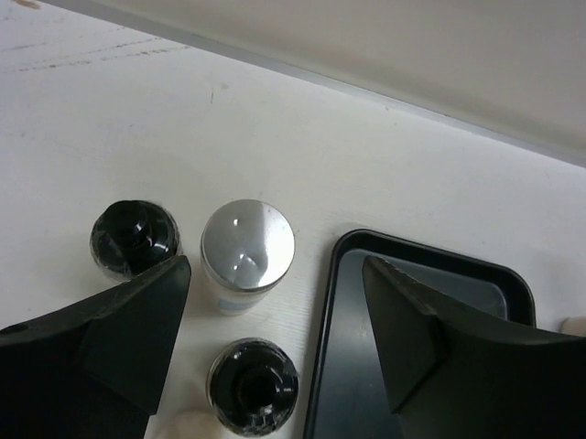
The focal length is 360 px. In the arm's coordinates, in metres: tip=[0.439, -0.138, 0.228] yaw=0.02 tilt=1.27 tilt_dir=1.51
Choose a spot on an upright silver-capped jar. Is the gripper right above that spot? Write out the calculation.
Upright silver-capped jar: pixel (247, 245)
Where the gripper would land: (249, 296)
Gap right in the image ≈ -0.003 m
Gap up in the image ≈ 0.029 m
Image right, in the arm's axes = (cos(yaw), sin(yaw)) = (cos(0.02), sin(0.02)) = (1.000, 0.020)
Image up, in the arm's axes = (-sin(yaw), cos(yaw)) = (-0.020, 1.000)
Move = gap right × image right + gap up × image up = -0.003 × (1.000, 0.020) + 0.029 × (-0.020, 1.000) = (-0.004, 0.029) m
New position = tip + move = (0.439, -0.138) + (-0.004, 0.029) = (0.435, -0.109) m
Distance to move = √((-0.004)² + 0.029²) = 0.029 m
Lined up (within 0.02 m)? 0.029 ≥ 0.02, so no
